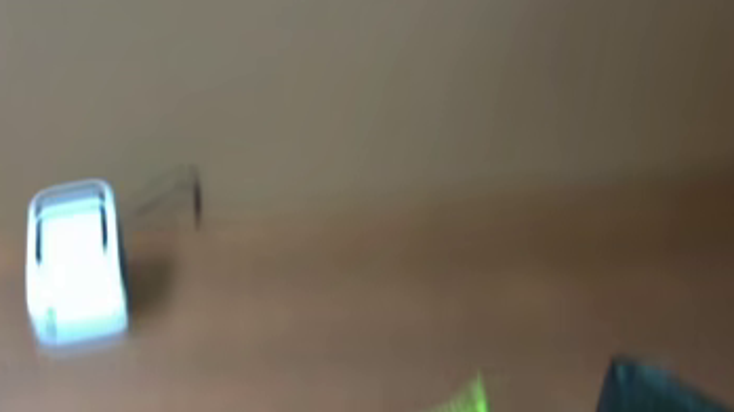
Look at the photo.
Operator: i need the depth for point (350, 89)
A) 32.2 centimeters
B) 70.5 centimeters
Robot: B)
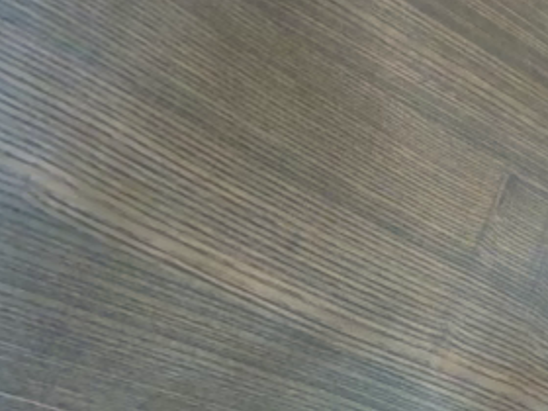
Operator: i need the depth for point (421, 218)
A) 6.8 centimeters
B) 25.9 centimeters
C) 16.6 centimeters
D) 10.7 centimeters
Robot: B)
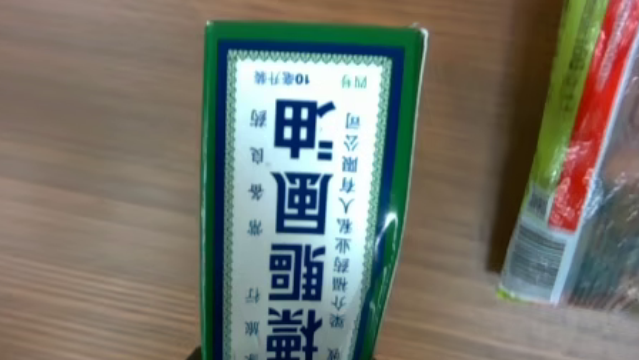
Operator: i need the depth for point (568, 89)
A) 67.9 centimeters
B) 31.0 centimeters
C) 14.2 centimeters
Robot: C)
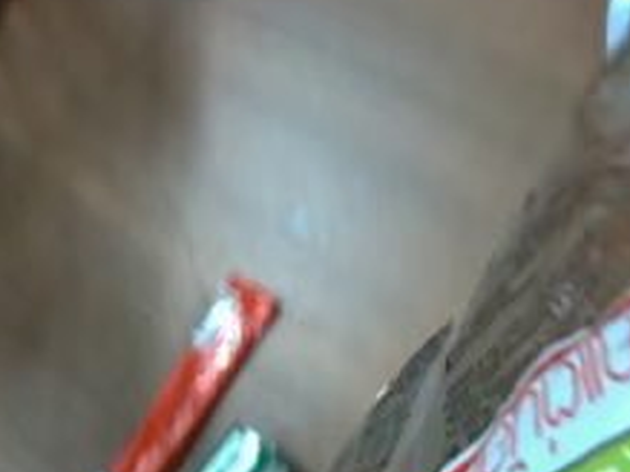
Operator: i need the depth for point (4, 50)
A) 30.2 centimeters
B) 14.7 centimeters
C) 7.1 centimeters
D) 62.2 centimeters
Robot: D)
